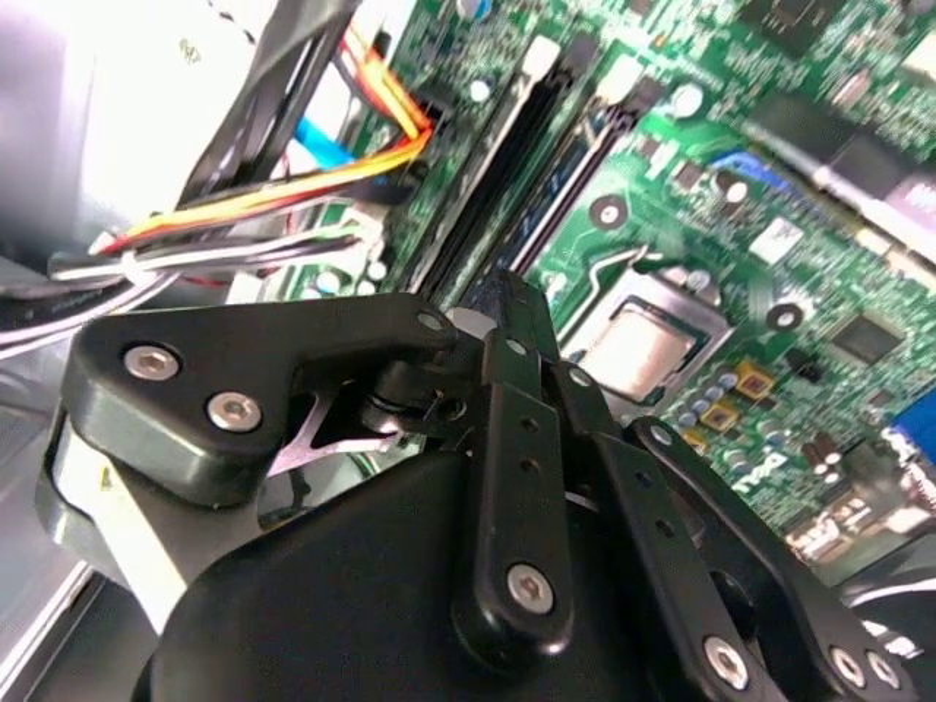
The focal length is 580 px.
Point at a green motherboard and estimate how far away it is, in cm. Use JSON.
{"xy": [827, 307], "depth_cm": 19.8}
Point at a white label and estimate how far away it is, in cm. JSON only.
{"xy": [778, 240], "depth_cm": 18.6}
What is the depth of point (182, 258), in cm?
14.5
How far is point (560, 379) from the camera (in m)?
0.13
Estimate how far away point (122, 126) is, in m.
0.20
